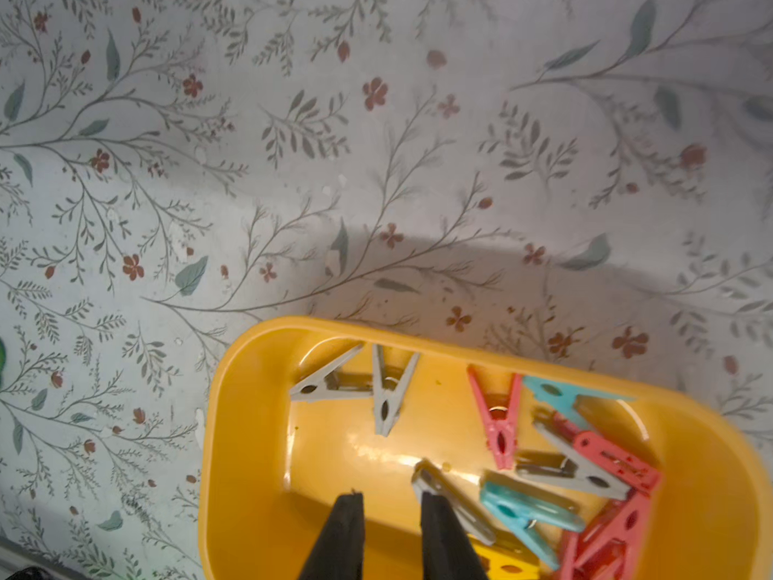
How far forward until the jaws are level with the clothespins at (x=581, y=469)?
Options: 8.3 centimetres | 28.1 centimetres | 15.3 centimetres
8.3 centimetres
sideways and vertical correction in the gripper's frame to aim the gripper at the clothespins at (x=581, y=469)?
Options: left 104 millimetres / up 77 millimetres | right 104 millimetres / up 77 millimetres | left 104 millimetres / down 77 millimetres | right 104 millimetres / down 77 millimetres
right 104 millimetres / down 77 millimetres
